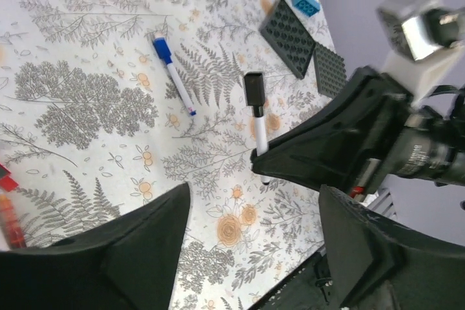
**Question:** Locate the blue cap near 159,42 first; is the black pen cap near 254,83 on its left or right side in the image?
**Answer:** Right

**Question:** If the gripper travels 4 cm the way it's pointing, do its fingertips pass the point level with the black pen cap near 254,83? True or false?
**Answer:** False

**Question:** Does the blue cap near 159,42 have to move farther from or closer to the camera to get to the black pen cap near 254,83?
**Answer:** Closer

